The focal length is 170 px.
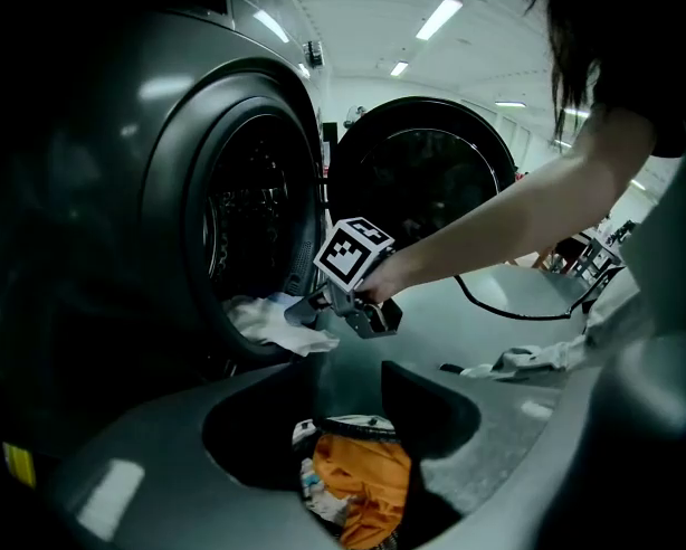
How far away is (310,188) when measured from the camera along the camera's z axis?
0.393m

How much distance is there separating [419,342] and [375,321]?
1.598 ft

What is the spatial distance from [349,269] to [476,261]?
15.8 centimetres

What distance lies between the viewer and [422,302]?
0.748 m

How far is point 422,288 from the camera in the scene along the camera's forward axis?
807 mm

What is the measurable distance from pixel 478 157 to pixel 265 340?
51.9cm

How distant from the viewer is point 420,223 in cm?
39.0

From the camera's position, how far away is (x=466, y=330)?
2.053 ft

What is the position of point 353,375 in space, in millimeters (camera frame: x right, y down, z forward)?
(36, 334, 510)

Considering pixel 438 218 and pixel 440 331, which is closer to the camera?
pixel 438 218

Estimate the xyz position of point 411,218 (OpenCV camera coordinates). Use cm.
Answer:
(17.0, -14.1, 39.2)

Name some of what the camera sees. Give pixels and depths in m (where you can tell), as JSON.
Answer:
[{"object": "white cloth", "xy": [274, 324], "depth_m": 0.273}, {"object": "orange garment", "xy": [362, 484]}]

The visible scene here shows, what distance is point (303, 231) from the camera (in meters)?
0.447

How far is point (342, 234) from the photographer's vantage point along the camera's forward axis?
205 mm

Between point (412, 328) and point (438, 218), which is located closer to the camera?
point (438, 218)

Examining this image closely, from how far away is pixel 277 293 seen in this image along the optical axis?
35.2 centimetres

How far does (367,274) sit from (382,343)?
48.6cm

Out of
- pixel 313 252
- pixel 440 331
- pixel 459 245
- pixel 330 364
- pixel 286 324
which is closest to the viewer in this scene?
pixel 459 245
